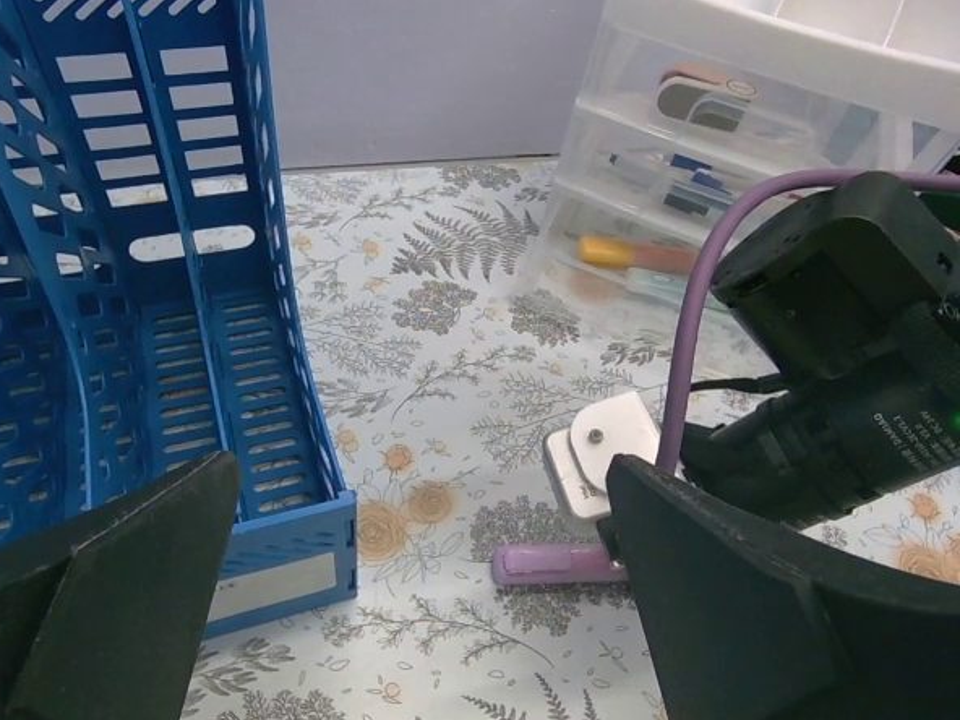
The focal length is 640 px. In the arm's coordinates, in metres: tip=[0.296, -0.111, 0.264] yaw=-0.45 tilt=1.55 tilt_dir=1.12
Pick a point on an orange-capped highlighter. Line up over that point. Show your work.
Orange-capped highlighter: pixel (600, 252)
Going straight down, the gripper lands at: (373, 706)
Gap right in the picture: about 0.170 m
Gap up in the picture: about 0.347 m
Picture right, in the arm's axes = (cos(yaw), sin(yaw)) = (cos(-0.45), sin(-0.45)) = (0.900, -0.435)
Picture up, in the arm's axes = (-sin(yaw), cos(yaw)) = (0.435, 0.900)
Move = gap right * picture right + gap up * picture up = 0.170 * (0.900, -0.435) + 0.347 * (0.435, 0.900) = (0.304, 0.238) m
Goal = tip + move = (0.296, -0.111) + (0.304, 0.238) = (0.600, 0.127) m
Length of the move = sqrt(0.304^2 + 0.238^2) = 0.386 m
Lined up before the move (within 0.02 m)? 0.386 >= 0.02, so no
